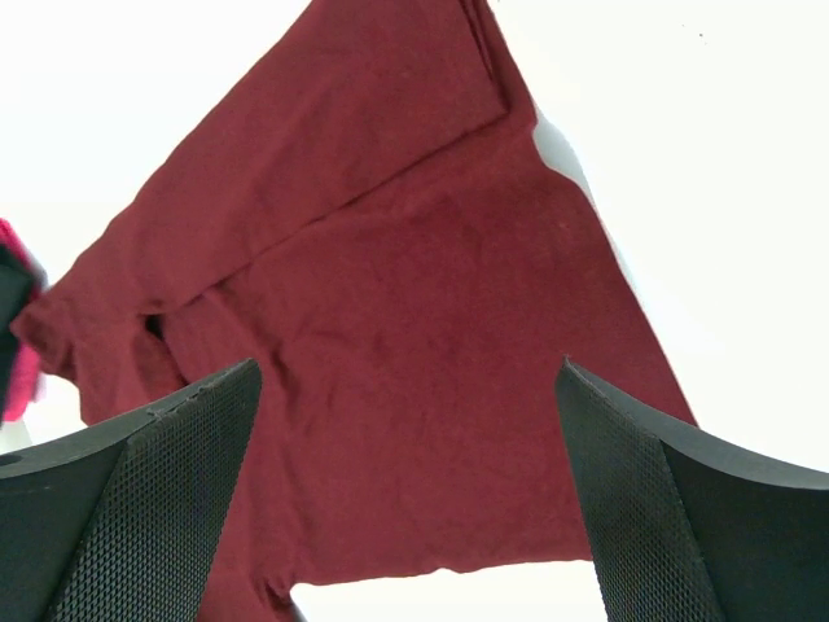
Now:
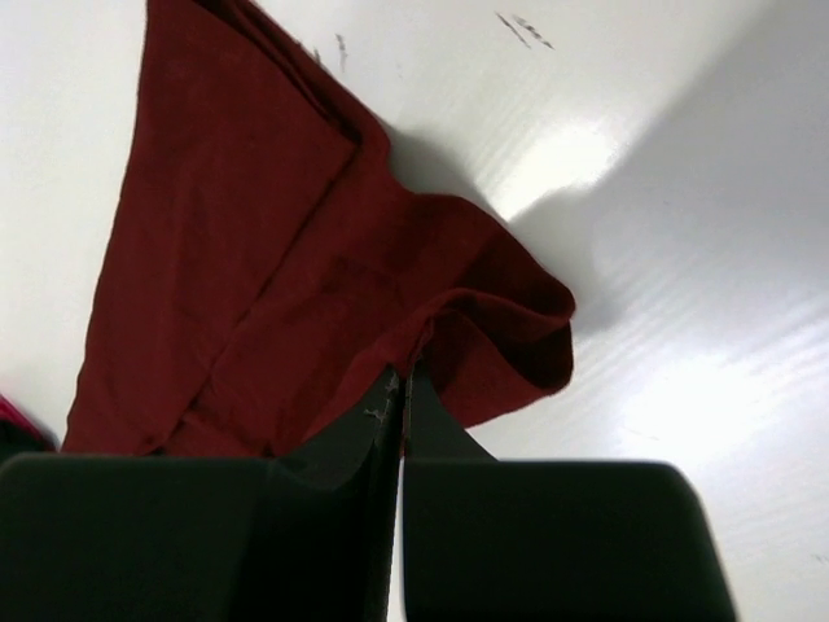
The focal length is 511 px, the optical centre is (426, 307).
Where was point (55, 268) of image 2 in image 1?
[139, 113]
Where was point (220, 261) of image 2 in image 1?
[322, 163]
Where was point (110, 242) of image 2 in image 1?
[215, 109]
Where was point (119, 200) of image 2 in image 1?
[245, 74]
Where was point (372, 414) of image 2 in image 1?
on the gripper
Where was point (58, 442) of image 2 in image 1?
[48, 277]
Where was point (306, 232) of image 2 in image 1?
[419, 167]
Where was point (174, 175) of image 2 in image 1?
[315, 73]
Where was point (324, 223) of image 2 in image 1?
[440, 165]
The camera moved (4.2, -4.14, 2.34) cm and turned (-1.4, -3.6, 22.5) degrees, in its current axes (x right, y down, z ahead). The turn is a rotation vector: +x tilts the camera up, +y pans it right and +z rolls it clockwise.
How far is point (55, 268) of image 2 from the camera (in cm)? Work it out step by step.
In image 1: (139, 113)
Lens distortion: small
Corrected for the turn = (139, 113) rotated by (1.4, 3.6, -22.5) degrees = (125, 222)
Parallax in x = 125 - 55 = 70 px
Pixels from centre = 125 - 426 = -301 px
Depth = (focal length · move right - pixels from centre · move ahead) / parallax = (511 · 4.2 - (-301) · 2.34) / 70 = (2146.2 - (-704.34)) / 70 = 2850.54 / 70 = 40.7 cm
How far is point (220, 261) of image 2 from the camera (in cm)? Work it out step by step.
In image 1: (322, 163)
Lens distortion: small
Corrected for the turn = (322, 163) rotated by (1.4, 3.6, -22.5) degrees = (305, 196)
Parallax in x = 305 - 220 = 85 px
Pixels from centre = 305 - 426 = -121 px
Depth = (focal length · move right - pixels from centre · move ahead) / parallax = (511 · 4.2 - (-121) · 2.34) / 85 = (2146.2 - (-283.14)) / 85 = 2429.34 / 85 = 28.6 cm
